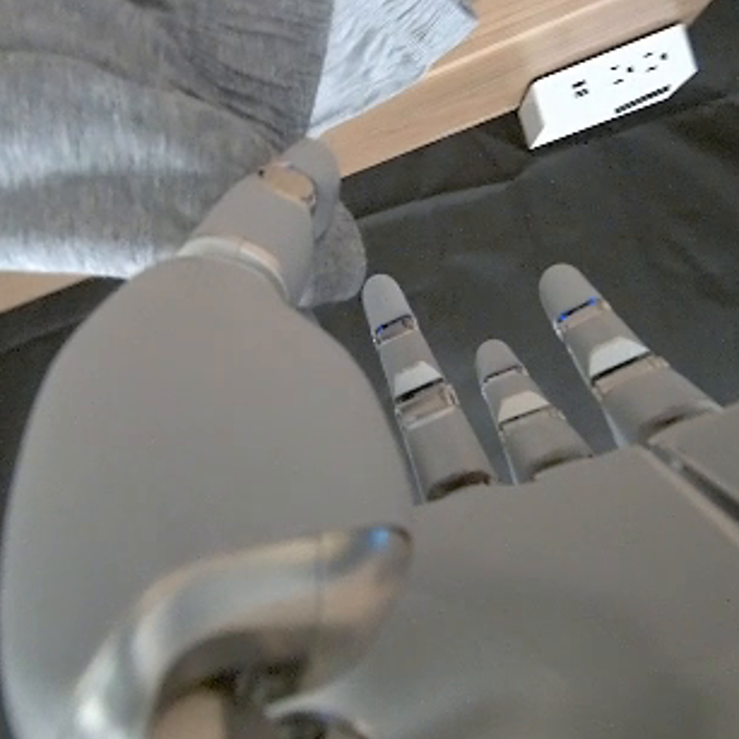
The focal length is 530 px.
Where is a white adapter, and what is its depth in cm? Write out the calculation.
Position in the image: (615, 83)
Opposite edges: (595, 57), (619, 117)
Span in the image = sqrt((619 - 595)^2 + (117 - 57)^2) = 65 px
Actual span ≈ 6.3 cm
Distance from the camera = focal length * actual span / span in the image = 530 * 6.3 / 65 = 51.4 cm
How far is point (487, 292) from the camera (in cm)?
61.1
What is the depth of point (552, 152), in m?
0.596
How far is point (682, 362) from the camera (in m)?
0.562
